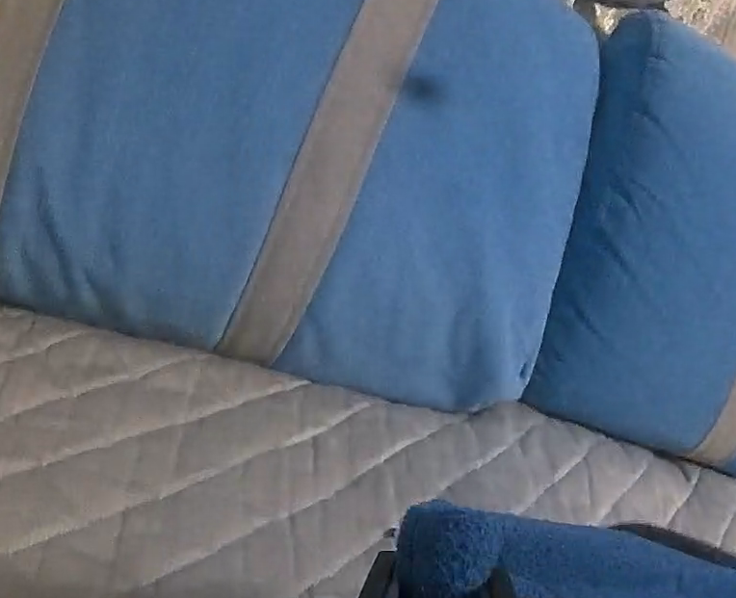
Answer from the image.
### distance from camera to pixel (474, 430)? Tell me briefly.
It's 19 in away.

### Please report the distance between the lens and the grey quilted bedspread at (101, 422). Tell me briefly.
The grey quilted bedspread at (101, 422) sits about 15 in away.

